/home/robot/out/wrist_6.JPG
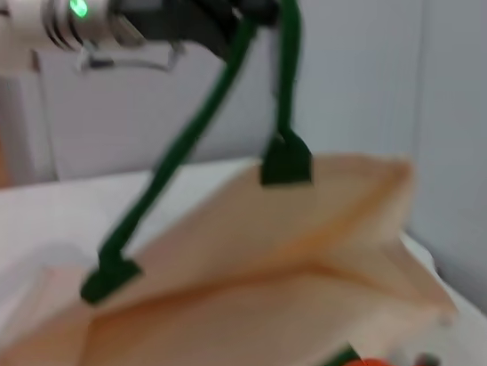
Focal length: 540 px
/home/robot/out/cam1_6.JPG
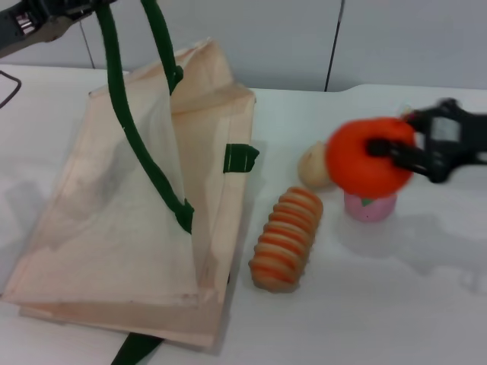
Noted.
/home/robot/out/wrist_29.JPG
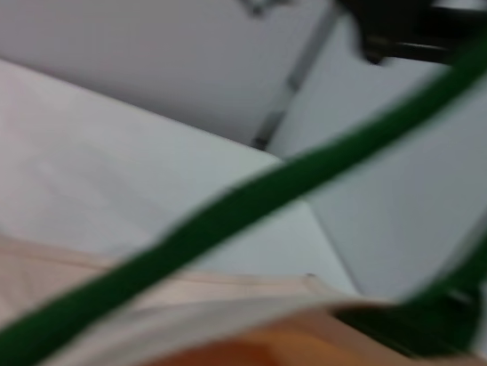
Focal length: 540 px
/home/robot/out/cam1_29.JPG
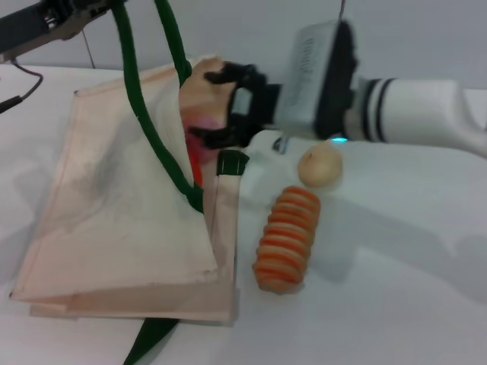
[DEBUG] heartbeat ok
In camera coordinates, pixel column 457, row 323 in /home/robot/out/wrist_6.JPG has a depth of 521 millimetres.
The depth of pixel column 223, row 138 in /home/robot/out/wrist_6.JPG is 972 millimetres.
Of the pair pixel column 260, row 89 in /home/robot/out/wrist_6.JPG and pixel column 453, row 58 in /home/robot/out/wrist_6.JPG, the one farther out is pixel column 260, row 89 in /home/robot/out/wrist_6.JPG.
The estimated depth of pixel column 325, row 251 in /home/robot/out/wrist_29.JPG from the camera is 563 millimetres.
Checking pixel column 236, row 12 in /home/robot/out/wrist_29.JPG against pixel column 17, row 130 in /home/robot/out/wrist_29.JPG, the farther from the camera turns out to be pixel column 236, row 12 in /home/robot/out/wrist_29.JPG.
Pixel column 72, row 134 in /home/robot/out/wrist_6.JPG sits 873 millimetres from the camera.
